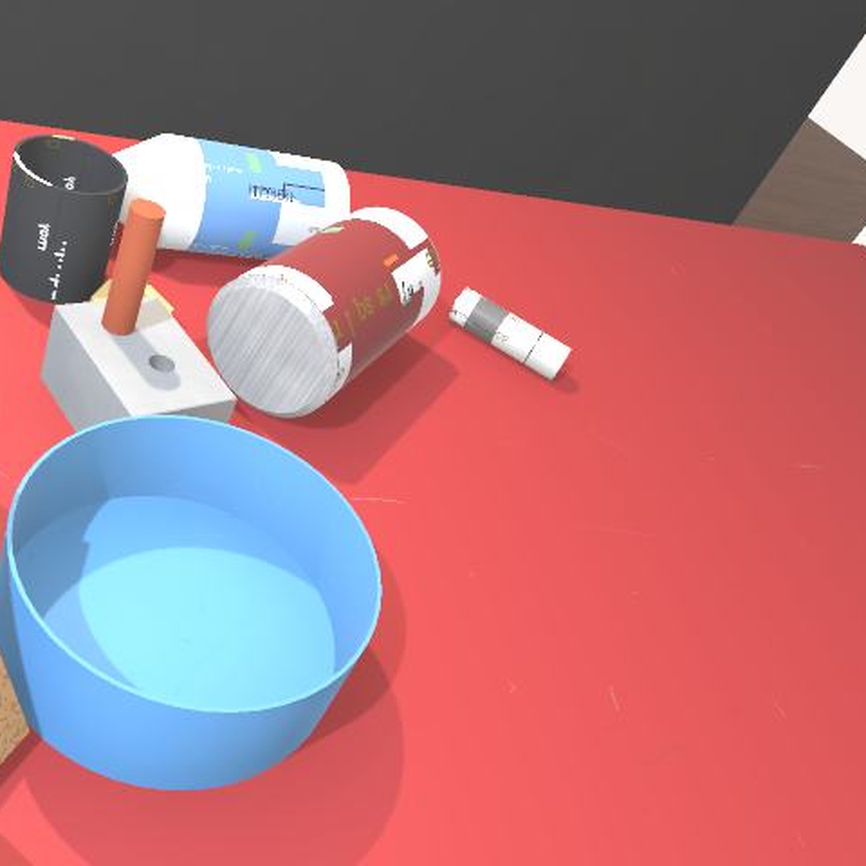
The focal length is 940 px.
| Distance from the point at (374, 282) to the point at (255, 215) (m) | 0.092 |
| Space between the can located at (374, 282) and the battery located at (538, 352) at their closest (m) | 0.043 |
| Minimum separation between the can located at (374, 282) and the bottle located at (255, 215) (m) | 0.003 |
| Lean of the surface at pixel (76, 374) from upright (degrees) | 0 |
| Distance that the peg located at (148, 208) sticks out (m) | 0.054 |
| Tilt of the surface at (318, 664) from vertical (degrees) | 90 |
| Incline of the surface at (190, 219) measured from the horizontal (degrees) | 85 |
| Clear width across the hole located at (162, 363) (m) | 0.010 |
